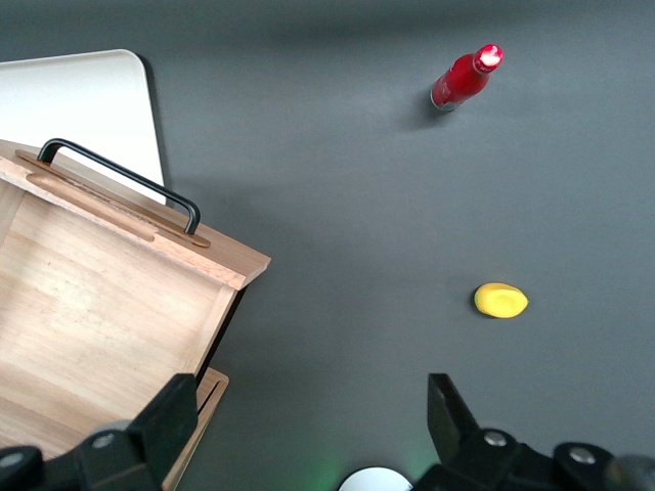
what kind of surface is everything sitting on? plain grey flat surface
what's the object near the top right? It's a small red bottle.
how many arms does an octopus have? eight
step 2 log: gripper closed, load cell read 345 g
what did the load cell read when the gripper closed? It read 345 g.
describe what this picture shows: A grey surface seen from above with a light wooden box-like unit with a black handle on the left, a white panel behind it, a red bottle, a yellow lemon-like object, a white round thing at the bottom edge and black gripper parts along the bottom.
Which of the spot at pixel column 170, row 37 and the point seen at column 91, row 296 is at the front, depth-wise? point seen at column 91, row 296
